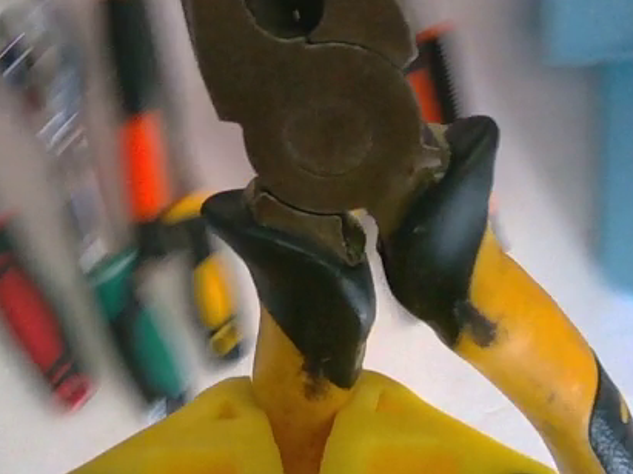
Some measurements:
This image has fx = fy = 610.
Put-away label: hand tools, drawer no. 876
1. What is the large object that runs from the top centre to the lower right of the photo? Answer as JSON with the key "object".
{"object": "pliers"}
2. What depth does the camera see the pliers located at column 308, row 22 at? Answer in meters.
0.066m from the camera.
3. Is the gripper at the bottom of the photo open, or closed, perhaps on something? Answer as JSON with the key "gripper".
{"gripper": "closed on something"}
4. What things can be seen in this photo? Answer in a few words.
pliers, several blurry hand tools, a blue object, yellow gripper fingers, a pale surface
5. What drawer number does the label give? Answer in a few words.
drawer 876
